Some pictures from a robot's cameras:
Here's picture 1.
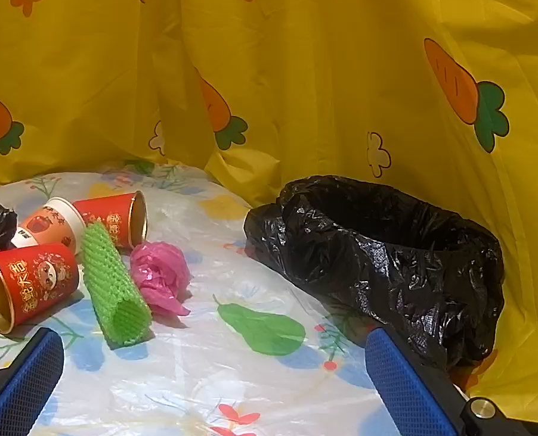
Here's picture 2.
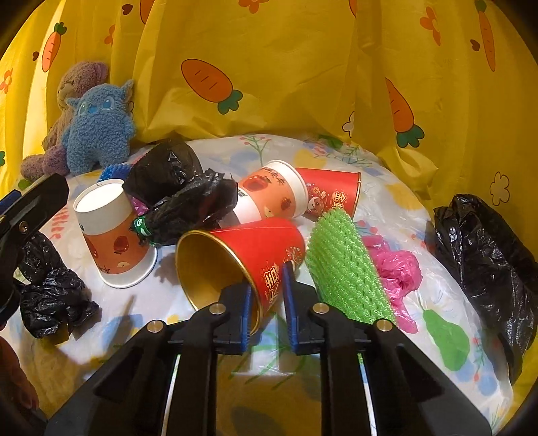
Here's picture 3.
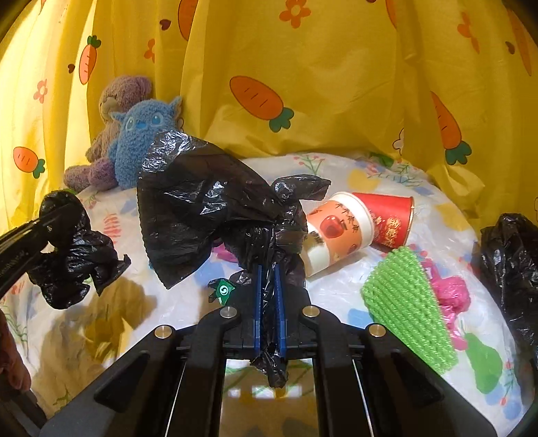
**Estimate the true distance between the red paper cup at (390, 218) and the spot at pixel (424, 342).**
That's roughly 15.2 cm.

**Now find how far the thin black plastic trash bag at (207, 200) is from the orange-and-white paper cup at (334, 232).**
About 12.8 cm.

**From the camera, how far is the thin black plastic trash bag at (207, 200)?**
Approximately 11.3 cm.

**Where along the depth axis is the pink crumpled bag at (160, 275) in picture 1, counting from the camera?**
Depth: 29.9 cm.

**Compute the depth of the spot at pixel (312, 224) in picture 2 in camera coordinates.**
Close to 24.6 cm.

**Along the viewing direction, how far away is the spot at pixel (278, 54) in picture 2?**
Looks like 29.6 cm.

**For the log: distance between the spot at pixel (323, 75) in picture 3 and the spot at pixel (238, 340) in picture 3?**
The distance is about 42.2 cm.

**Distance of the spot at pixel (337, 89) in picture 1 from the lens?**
It's roughly 56.8 cm from the lens.

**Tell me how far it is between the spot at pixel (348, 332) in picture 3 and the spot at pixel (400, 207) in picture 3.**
Somewhere around 20.1 cm.

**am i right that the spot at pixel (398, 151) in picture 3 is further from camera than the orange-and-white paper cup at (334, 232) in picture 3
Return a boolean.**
true

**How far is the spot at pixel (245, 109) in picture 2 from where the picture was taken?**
About 40.3 cm from the camera.

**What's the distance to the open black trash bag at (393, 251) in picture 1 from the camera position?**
I'd estimate 32.8 cm.

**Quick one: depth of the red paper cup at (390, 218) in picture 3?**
It's roughly 22.0 cm from the lens.

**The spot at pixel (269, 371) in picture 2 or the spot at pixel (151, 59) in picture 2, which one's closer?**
The spot at pixel (269, 371) in picture 2 sits closer.

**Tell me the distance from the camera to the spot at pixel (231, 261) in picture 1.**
Estimated at 40.7 cm.

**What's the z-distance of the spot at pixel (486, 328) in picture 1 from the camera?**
Depth: 33.1 cm.

